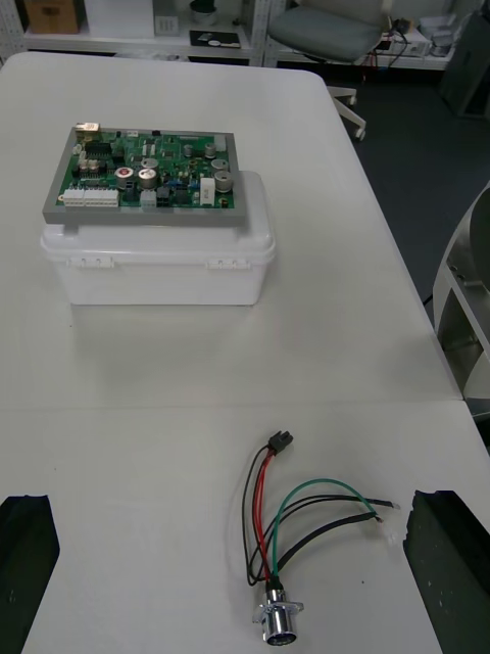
Which object has the greater depth, point x=282, y=437 or point x=131, y=107?
=> point x=131, y=107
Locate the harness and estimate the distance from the camera (metres).
=> x=313, y=533, 0.36 m
Say whether point x=469, y=311 sits closer to the lens than point x=31, y=20 does. Return a boolean.
=> True
